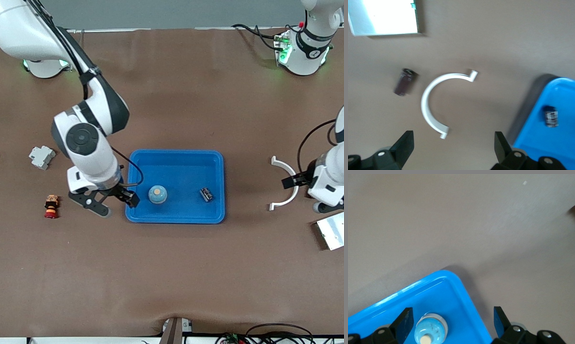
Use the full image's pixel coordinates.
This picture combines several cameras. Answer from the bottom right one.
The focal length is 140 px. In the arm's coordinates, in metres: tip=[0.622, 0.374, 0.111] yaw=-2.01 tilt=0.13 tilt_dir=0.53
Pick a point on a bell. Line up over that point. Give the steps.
Bell: pixel (431, 333)
Spot straight below the gripper: (461, 290)
Offset right in the picture ≈ -0.055 m
Offset up in the picture ≈ -0.081 m
Picture right, in the arm's axes = (cos(yaw), sin(yaw)) = (cos(-2.01), sin(-2.01)) = (-0.425, -0.905)
Picture up, in the arm's axes = (-sin(yaw), cos(yaw)) = (0.905, -0.425)
Move = offset right * picture right + offset up * picture up = -0.055 * (-0.425, -0.905) + (-0.081) * (0.905, -0.425) = (-0.050, 0.084) m
New position = tip + move = (0.622, 0.374) + (-0.050, 0.084) = (0.572, 0.458) m
Length of the move = sqrt((-0.050)^2 + 0.084^2) = 0.098 m
Lined up before moving (within 0.02 m)? 0.098 >= 0.02, so no
